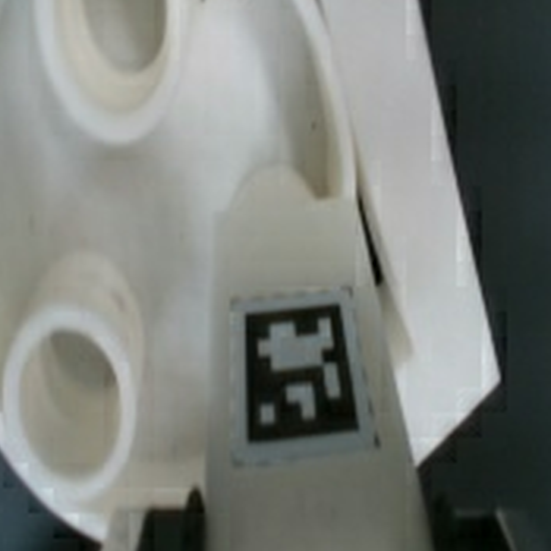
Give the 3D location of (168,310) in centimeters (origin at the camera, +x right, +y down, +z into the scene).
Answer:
(-3.3, 0.6, 15.5)

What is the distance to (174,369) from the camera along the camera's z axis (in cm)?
16.0

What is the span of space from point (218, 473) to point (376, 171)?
0.070 meters

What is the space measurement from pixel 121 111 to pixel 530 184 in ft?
0.426

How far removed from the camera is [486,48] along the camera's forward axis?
0.153 metres

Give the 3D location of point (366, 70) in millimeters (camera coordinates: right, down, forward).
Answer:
(23, -29, 123)

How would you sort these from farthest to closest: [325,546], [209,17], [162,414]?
1. [162,414]
2. [209,17]
3. [325,546]

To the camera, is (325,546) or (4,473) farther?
(4,473)

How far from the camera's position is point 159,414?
162 mm

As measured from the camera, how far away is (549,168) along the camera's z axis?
0.539ft

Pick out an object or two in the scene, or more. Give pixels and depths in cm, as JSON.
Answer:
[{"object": "seat", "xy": [55, 218], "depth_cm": 14.4}, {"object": "leg", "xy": [306, 344], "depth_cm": 8.7}]

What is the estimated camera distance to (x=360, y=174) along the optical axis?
0.433 ft

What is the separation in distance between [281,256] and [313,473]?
0.029 metres

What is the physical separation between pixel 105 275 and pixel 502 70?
12.5 centimetres

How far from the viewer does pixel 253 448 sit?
3.11 inches

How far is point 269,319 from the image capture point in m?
0.091

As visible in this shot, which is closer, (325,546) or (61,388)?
(325,546)

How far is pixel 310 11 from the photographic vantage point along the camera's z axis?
4.65 inches
